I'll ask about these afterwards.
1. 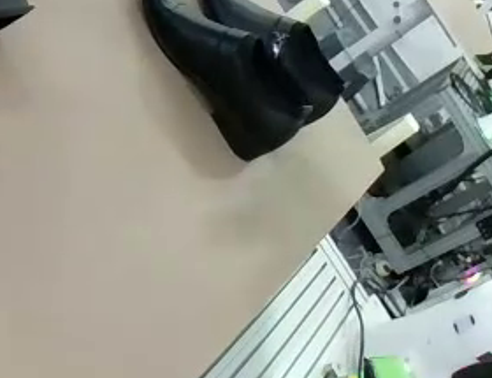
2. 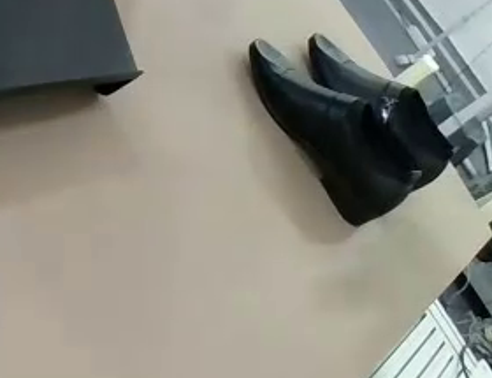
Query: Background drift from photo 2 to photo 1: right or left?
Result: Left.
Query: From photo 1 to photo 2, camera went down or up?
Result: Up.
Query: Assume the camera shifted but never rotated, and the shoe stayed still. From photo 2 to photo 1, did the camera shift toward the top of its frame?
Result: No.
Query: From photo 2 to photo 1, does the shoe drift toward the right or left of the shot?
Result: Left.
